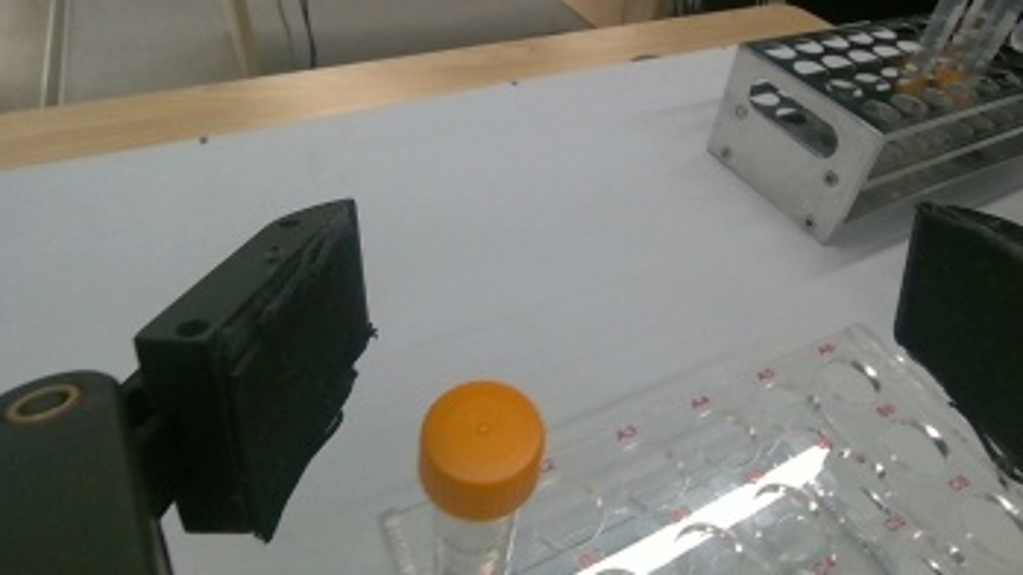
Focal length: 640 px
Question: Now determine: the orange cap at (482, 435) or the perforated metal rack at (842, 136), which is farther from the camera?
A: the orange cap B: the perforated metal rack
Answer: B

Question: The orange cap at (482, 435) less wide than 3 centimetres?
A: Yes B: No
Answer: A

